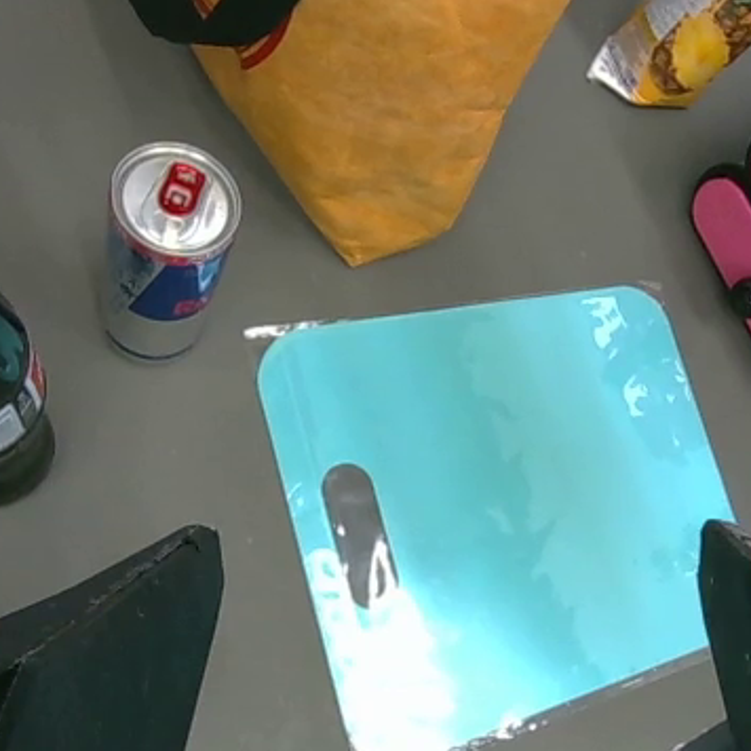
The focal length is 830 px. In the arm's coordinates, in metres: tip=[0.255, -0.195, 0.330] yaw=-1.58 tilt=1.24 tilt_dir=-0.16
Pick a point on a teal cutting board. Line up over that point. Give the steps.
Teal cutting board: pixel (498, 467)
Going straight down, the gripper lands at: (218, 658)
Offset right in the image ≈ 0.158 m
Offset up in the image ≈ 0.121 m
Image right, in the arm's axes = (cos(yaw), sin(yaw)) = (cos(-1.58), sin(-1.58)) = (-0.009, -1.000)
Image up, in the arm's axes = (-sin(yaw), cos(yaw)) = (1.000, -0.009)
Move = offset right × image right + offset up × image up = 0.158 × (-0.009, -1.000) + 0.121 × (1.000, -0.009) = (0.120, -0.159) m
Goal = tip + move = (0.255, -0.195) + (0.120, -0.159) = (0.375, -0.354) m
Length of the move = √(0.120² + (-0.159)²) = 0.199 m
Lined up before the move (within 0.02 m)? 0.199 ≥ 0.02, so no
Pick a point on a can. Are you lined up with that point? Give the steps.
Can: pixel (176, 197)
Going straight down, the gripper lands at: (218, 658)
Offset right in the image ≈ -0.053 m
Offset up in the image ≈ 0.173 m
Image right, in the arm's axes = (cos(yaw), sin(yaw)) = (cos(-1.58), sin(-1.58)) = (-0.009, -1.000)
Image up, in the arm's axes = (-sin(yaw), cos(yaw)) = (1.000, -0.009)
Move = offset right × image right + offset up × image up = -0.053 × (-0.009, -1.000) + 0.173 × (1.000, -0.009) = (0.173, 0.051) m
Goal = tip + move = (0.255, -0.195) + (0.173, 0.051) = (0.428, -0.144) m
Length of the move = √(0.173² + 0.051²) = 0.180 m
Lined up (within 0.02 m)? 0.180 ≥ 0.02, so no
